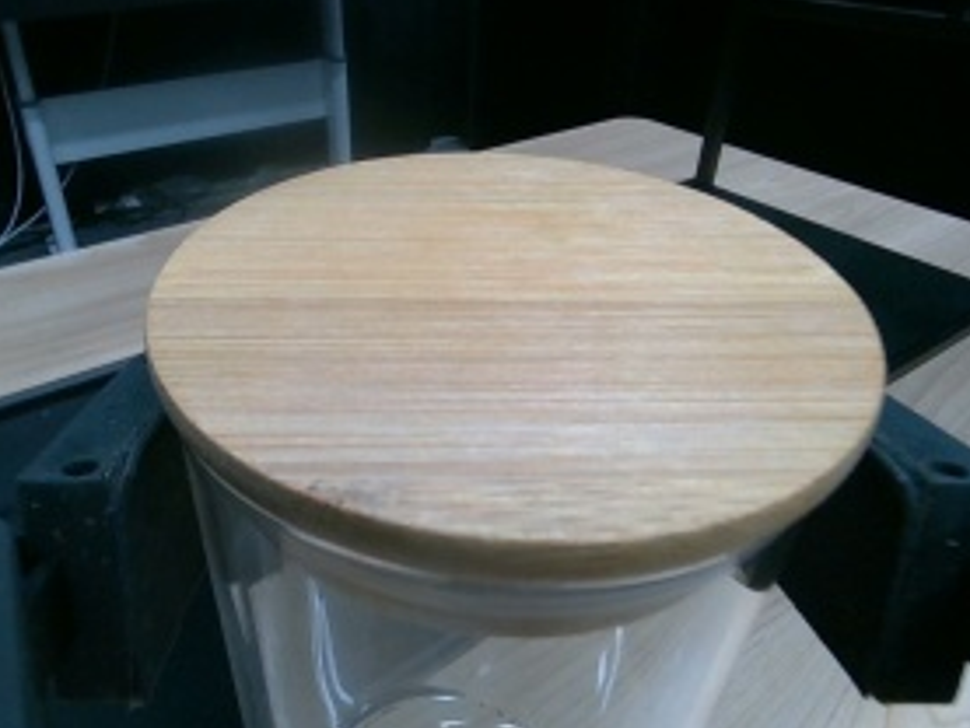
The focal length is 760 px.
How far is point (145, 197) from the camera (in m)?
2.224
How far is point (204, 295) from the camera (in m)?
0.080
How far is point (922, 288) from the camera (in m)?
0.404
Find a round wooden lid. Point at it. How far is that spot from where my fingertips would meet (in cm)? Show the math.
Where the fingertips would meet: at (460, 393), depth ~ 11.4 cm
Round wooden lid: at (516, 369), depth ~ 7.0 cm
Forward = object depth - fingertip depth = 7.0 - 11.4 = -4.4 cm
Right of the fingertips ~ 0.2 cm
Down from the fingertips ~ -0.5 cm
Total distance = sqrt(forward**2 + right**2 + down**2) = sqrt((-4.4)**2 + 0.2**2 + (-0.5)**2) = 4.4 cm
